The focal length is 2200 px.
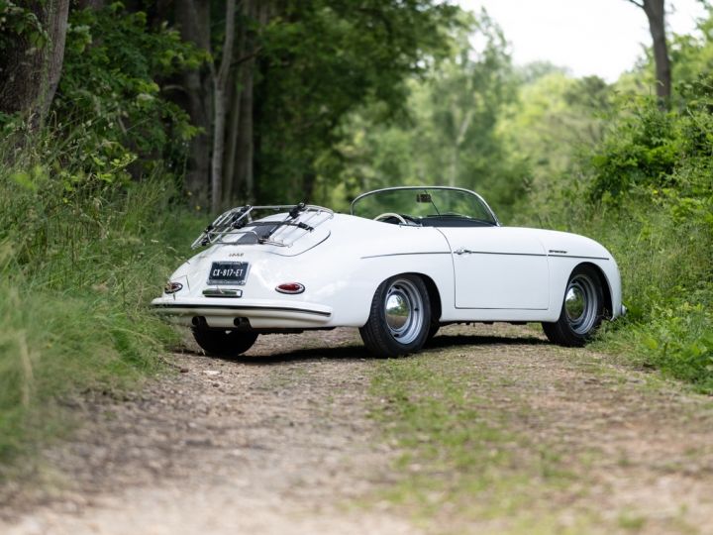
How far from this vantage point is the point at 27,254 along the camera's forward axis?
1549 centimetres

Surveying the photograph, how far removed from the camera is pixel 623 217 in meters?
28.8

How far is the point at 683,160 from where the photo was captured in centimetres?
2598

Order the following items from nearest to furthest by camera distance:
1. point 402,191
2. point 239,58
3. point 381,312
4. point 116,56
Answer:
1. point 381,312
2. point 402,191
3. point 116,56
4. point 239,58

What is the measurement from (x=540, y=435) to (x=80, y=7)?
1907 cm

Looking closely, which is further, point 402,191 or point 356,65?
point 356,65

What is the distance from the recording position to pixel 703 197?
23521mm

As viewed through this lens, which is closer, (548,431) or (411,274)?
(548,431)

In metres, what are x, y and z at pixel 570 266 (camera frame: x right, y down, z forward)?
(1.95, -0.01, 20.04)

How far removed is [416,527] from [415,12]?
168ft

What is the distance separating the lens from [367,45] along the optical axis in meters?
59.4

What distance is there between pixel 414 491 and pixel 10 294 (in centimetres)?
402

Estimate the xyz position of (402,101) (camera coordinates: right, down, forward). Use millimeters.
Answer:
(1466, -5281, 69978)

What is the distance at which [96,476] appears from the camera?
9.16m

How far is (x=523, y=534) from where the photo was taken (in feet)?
25.1

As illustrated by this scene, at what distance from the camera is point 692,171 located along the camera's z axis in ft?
83.1

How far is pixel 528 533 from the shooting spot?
7.65 metres

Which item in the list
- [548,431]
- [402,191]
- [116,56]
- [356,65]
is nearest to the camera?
[548,431]

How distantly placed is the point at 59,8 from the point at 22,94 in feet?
3.20

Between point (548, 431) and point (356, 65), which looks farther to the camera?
point (356, 65)

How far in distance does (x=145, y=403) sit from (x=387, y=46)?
155ft

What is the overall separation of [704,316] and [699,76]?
11.0 m

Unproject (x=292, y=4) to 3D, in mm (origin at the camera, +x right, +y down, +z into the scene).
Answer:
(-1673, -6886, 57573)
